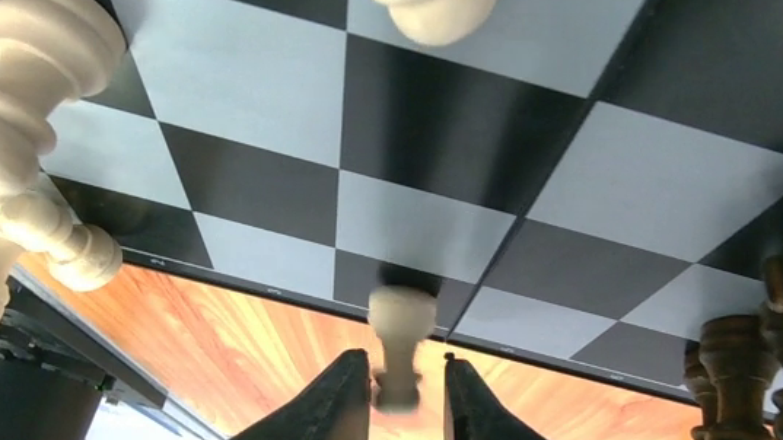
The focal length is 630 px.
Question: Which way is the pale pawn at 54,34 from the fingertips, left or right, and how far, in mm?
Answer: left by 41 millimeters

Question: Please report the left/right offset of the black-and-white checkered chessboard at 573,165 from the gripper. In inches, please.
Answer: right by 1.1 inches

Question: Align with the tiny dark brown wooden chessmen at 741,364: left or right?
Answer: right

